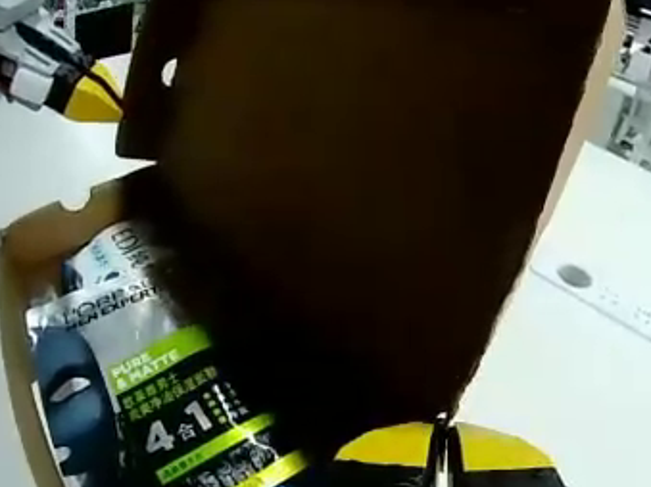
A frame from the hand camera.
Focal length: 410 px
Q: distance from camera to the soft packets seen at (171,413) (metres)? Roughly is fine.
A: Depth: 0.17 metres.
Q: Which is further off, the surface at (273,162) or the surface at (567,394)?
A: The more distant is the surface at (567,394).
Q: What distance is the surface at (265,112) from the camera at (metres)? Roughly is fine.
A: It's roughly 0.21 metres from the lens.
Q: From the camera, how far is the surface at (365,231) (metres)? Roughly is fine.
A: The camera is 0.17 metres from the surface at (365,231).
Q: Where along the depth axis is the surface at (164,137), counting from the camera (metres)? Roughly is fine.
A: That's 0.30 metres.
